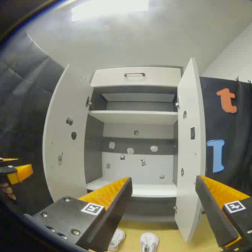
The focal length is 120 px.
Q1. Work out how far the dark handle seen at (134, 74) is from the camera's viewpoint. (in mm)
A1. It's 645mm away.

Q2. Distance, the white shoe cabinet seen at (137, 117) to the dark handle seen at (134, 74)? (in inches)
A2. roughly 11.3in

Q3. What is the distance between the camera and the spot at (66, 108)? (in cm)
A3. It's 46.0cm away.

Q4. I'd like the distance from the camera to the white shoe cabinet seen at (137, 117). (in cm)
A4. It's 69.4cm away.

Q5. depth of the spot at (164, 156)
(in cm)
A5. I'd say 75.1cm.

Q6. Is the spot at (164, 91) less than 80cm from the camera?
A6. Yep

